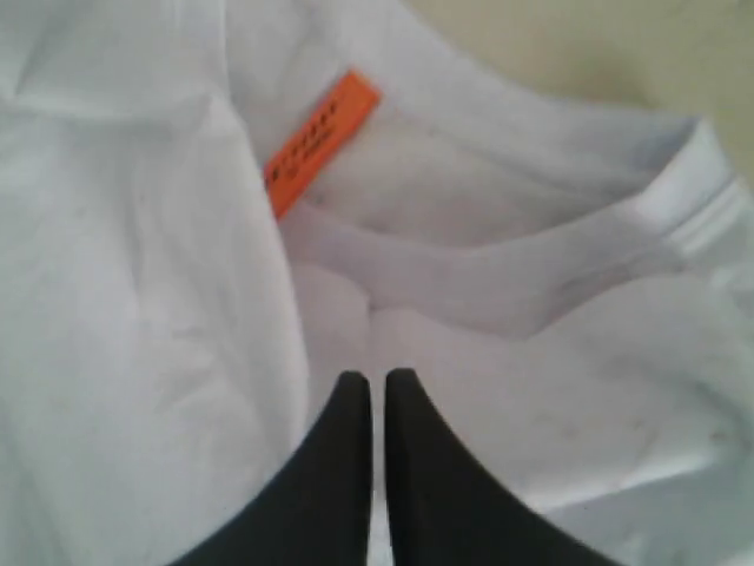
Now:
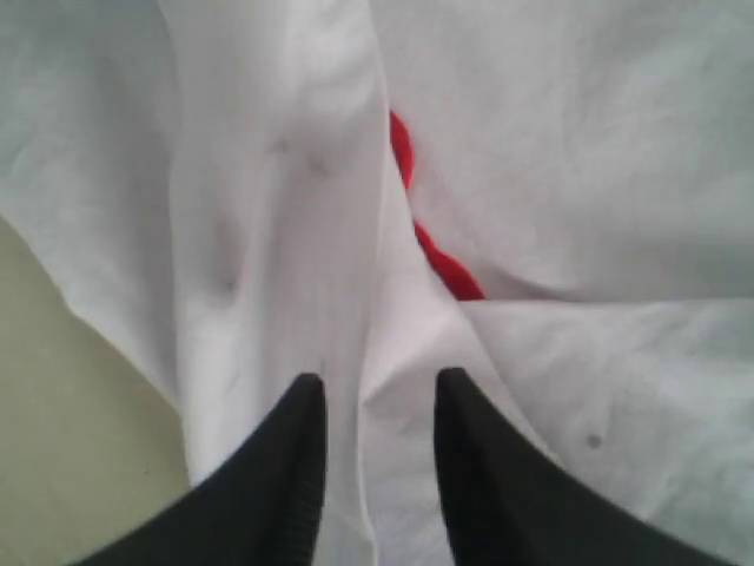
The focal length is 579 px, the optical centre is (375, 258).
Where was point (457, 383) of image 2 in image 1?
on the gripper
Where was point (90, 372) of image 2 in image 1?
out of view
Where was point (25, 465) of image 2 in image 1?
out of view
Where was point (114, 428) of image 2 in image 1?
out of view
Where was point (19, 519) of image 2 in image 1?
out of view
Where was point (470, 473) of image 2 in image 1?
on the gripper
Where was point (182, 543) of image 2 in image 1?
on the gripper
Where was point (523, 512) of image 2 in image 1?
on the gripper
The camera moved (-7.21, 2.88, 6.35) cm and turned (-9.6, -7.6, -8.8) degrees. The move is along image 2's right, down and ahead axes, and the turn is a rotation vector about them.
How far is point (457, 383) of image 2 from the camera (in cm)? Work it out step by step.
Same point in image 1: it moves with the camera, so can't triangulate
Depth by eye ≈ 10.8 cm
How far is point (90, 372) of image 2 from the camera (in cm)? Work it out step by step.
Same point in image 1: out of view, so can't triangulate
Depth by eye ≈ 21.6 cm
